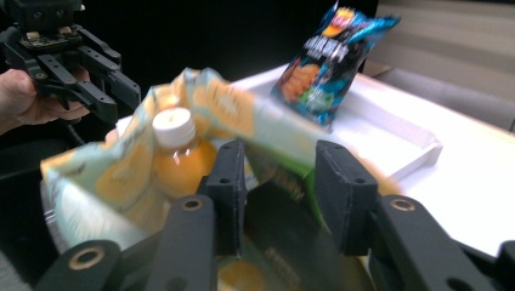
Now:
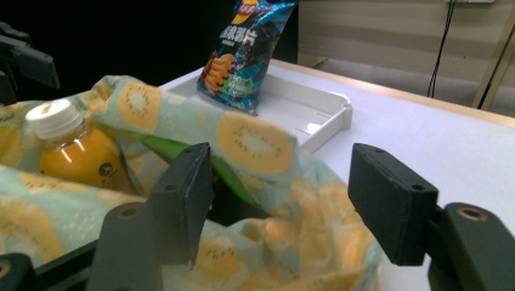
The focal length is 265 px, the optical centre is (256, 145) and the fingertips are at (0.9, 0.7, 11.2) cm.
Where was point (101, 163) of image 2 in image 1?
[204, 174]
